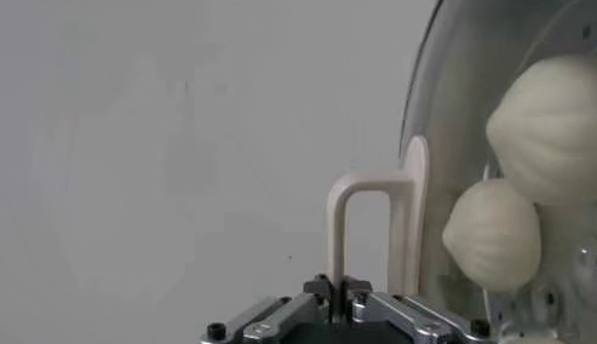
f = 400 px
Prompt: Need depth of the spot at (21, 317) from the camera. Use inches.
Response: 22.5

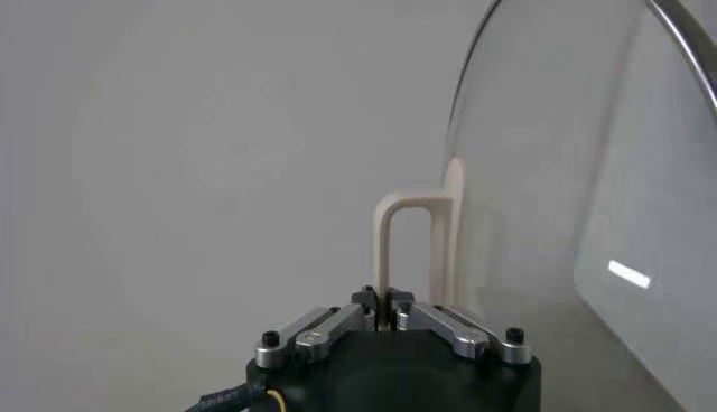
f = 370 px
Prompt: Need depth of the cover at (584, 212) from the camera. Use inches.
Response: 20.6

